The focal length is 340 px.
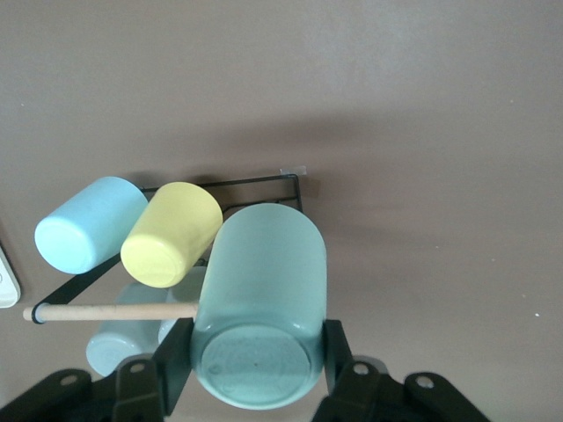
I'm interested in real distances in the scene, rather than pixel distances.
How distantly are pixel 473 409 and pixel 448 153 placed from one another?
0.33m

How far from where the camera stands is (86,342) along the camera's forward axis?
0.56 m

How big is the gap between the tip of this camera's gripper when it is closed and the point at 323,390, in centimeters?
43.1

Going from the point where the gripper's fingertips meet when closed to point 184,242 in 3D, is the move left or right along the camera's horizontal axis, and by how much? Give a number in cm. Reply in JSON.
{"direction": "left", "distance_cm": 7.3}

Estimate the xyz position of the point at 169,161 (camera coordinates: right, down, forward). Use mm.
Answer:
(-141, -63, 419)

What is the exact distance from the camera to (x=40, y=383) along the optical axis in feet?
0.34

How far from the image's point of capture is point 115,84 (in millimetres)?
393

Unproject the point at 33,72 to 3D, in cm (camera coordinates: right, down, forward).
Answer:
(-29.6, -16.6, 40.0)

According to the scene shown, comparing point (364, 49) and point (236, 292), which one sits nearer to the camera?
point (236, 292)

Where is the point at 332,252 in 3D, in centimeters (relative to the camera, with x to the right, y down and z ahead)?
(6.2, 5.2, 43.5)

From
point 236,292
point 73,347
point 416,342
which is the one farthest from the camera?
point 73,347

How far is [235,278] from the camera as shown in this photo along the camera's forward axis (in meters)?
0.15

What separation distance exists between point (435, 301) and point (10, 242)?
23.98 inches

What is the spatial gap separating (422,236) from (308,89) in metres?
0.22

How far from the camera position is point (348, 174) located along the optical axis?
395 millimetres

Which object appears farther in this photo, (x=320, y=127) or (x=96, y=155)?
(x=96, y=155)

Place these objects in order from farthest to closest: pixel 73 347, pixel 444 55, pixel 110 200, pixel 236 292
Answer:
pixel 73 347
pixel 444 55
pixel 110 200
pixel 236 292

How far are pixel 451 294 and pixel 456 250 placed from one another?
0.07m

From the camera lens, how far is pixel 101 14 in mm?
367

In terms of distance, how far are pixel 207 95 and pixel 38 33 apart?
205 millimetres

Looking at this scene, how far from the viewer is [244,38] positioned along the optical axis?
0.36m

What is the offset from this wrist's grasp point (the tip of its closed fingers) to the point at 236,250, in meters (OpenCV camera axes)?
(-0.013, -0.041, 0.004)

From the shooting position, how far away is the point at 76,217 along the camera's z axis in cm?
28.6

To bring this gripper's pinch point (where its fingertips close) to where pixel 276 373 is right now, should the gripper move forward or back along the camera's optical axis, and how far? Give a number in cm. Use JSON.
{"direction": "back", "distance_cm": 2.7}

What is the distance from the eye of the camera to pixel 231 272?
151mm

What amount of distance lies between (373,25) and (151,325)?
36.8cm

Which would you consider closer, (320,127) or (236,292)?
(236,292)
